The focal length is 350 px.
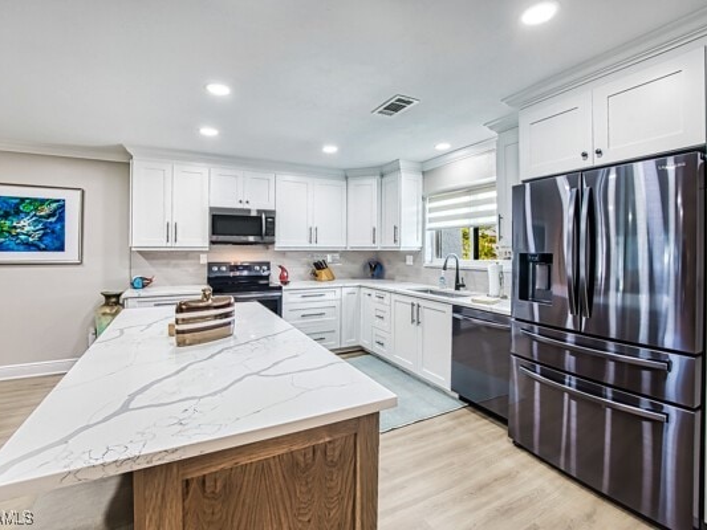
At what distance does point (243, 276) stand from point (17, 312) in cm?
228

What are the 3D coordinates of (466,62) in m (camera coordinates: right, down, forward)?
(0.66, -1.19, 2.08)

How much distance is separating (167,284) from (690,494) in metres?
4.51

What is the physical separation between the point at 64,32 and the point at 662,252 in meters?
3.13

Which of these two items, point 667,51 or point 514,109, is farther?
point 514,109

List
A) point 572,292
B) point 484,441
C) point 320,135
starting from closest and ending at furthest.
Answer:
point 572,292 → point 484,441 → point 320,135

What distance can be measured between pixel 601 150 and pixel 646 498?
71.2 inches

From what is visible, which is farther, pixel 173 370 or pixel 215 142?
pixel 215 142

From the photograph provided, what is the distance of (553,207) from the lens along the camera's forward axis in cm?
214

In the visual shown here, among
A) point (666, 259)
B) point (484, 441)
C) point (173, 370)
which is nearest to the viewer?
point (173, 370)

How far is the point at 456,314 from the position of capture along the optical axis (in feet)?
9.81

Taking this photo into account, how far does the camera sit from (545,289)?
7.39ft

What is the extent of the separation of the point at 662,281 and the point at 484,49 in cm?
148

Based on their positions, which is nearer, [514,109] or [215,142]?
[514,109]

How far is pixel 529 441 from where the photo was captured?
2.32 m

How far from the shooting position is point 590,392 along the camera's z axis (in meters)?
1.97

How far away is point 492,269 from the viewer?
126 inches

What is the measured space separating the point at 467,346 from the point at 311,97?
2.27m

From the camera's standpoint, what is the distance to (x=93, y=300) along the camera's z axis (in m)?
3.81

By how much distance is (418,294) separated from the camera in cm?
345

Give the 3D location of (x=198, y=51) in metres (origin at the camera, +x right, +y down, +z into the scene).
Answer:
(-0.86, -1.18, 1.91)

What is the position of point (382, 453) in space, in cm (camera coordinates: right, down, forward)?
(19, 123, 229)

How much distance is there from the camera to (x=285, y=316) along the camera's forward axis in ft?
13.3
